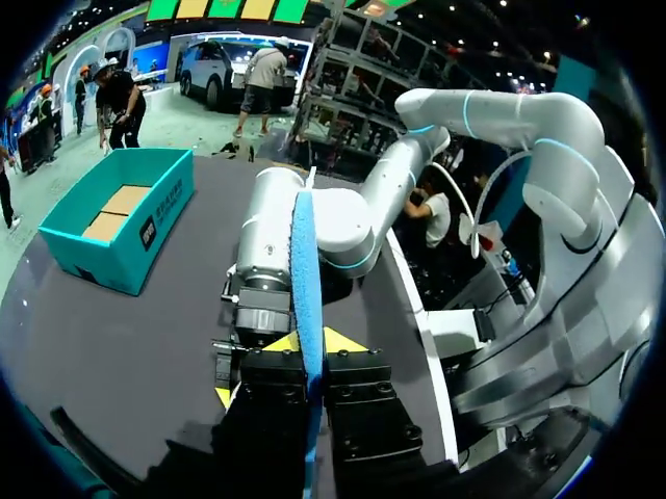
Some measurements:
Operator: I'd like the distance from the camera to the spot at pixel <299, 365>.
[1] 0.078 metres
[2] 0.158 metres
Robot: 1
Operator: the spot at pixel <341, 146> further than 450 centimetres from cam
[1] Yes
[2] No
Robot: 2
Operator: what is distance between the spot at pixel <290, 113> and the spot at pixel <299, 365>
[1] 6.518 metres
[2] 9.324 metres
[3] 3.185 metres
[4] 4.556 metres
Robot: 4
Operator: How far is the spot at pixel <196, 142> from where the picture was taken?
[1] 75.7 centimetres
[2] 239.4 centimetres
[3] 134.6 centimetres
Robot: 2
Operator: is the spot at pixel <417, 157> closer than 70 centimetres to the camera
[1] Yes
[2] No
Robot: 1
